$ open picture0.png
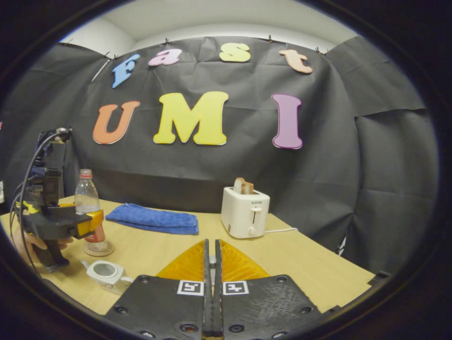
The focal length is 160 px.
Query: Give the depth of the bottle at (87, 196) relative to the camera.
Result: Around 0.221 m.
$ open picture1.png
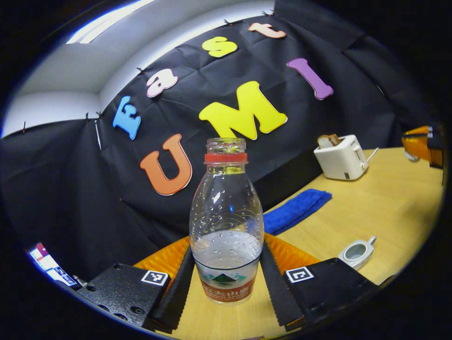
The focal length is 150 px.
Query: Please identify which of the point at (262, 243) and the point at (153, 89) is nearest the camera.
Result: The point at (262, 243).
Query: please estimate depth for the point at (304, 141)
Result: Around 0.584 m.
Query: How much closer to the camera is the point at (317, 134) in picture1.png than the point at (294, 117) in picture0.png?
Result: 0.112 m.
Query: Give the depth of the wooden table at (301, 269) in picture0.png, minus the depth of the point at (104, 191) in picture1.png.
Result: -0.348 m.
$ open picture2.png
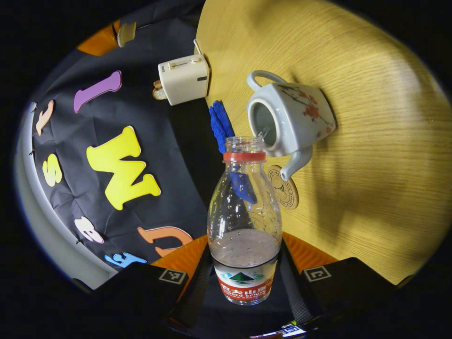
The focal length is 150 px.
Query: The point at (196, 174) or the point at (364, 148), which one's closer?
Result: The point at (364, 148).
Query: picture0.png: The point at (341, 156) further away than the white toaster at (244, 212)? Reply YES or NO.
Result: YES.
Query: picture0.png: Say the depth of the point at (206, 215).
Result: Around 0.745 m.
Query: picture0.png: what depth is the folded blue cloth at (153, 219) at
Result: Around 0.535 m.
